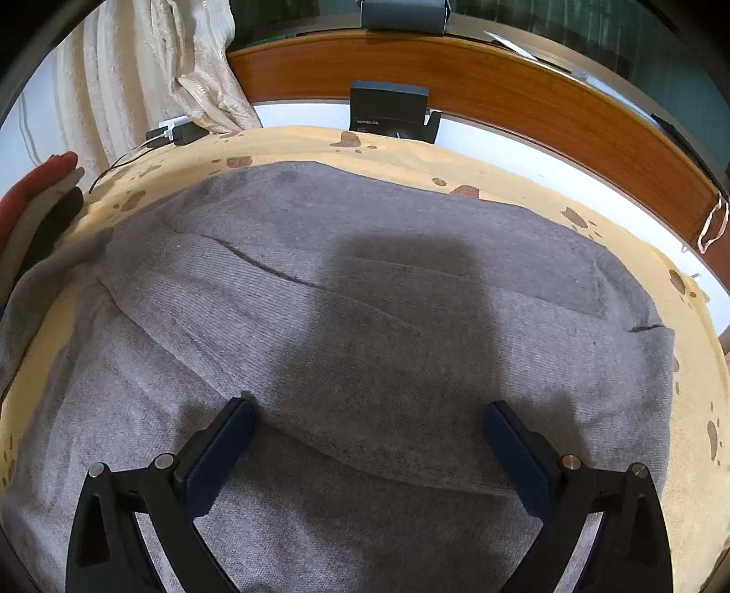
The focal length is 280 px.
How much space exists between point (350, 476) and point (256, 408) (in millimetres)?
45

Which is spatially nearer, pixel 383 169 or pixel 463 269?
pixel 463 269

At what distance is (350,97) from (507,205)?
247 millimetres

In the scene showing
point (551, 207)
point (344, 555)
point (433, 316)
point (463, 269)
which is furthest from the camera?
point (551, 207)

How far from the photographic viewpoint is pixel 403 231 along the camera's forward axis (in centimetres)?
18.3

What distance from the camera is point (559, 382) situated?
0.360 ft

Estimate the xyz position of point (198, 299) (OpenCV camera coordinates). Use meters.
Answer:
(-0.087, -0.010, 0.125)

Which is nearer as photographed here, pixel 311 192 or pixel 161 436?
pixel 161 436

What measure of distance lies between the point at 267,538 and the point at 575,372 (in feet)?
0.512

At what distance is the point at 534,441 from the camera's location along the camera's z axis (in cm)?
7.4

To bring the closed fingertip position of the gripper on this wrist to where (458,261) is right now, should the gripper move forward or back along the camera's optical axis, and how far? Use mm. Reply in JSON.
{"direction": "forward", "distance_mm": 36}

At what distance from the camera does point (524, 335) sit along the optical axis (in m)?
0.126

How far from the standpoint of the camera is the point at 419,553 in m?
0.074

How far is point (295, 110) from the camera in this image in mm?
348

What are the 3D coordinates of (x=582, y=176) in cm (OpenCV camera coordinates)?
(27.8, -18.7, 25.1)

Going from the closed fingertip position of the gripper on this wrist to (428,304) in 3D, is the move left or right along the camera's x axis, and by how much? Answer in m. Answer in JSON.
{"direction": "right", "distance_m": 0.027}

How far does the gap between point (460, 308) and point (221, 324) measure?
0.377 feet

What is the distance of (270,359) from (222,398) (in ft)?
0.093

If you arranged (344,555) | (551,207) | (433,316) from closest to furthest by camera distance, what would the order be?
(344,555) → (433,316) → (551,207)

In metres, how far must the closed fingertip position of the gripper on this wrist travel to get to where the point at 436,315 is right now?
0.049

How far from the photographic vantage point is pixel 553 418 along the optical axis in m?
0.099

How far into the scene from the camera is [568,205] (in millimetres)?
262

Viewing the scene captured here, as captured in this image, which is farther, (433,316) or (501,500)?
(433,316)

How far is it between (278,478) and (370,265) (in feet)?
0.366

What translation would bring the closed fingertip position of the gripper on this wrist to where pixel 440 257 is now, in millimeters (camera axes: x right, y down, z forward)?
(43, -75, 37)

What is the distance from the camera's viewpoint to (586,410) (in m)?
0.100

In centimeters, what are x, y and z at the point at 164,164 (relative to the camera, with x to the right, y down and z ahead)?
(-32.9, -25.0, 30.9)
